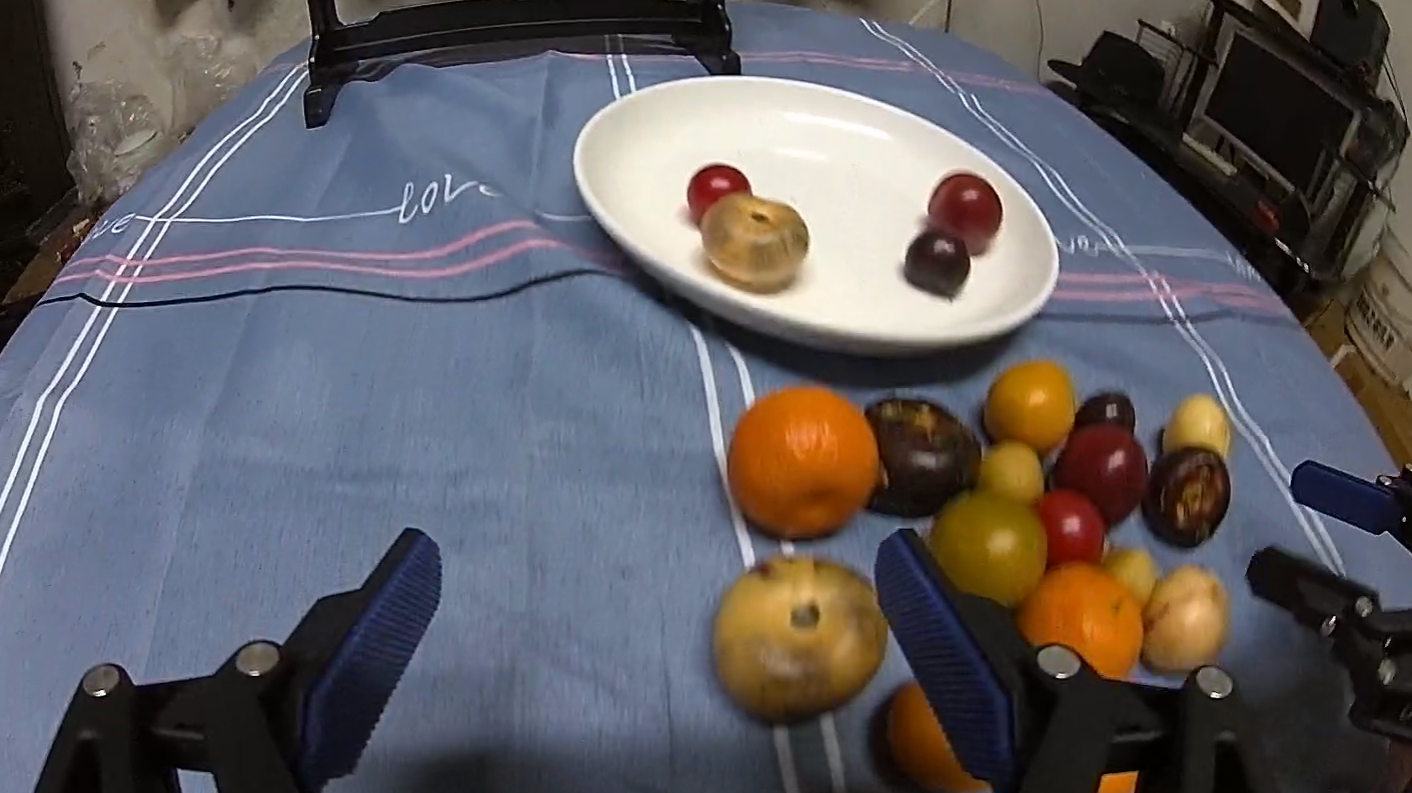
Width across the small orange seen at column 803, row 451, please. I need it in cm. Leave out the unit.
=> 4.4
Along the viewing direction, how far away is the small orange seen at column 803, row 451 (cm)? Leave out the unit.
=> 16.4
Along the viewing direction, how far away is the dark brown fruit seen at column 931, row 451 (cm)? Leave out the unit.
=> 18.5
The white oval plate or the tan round fruit seen at column 797, row 632, which one's closer?
=> tan round fruit
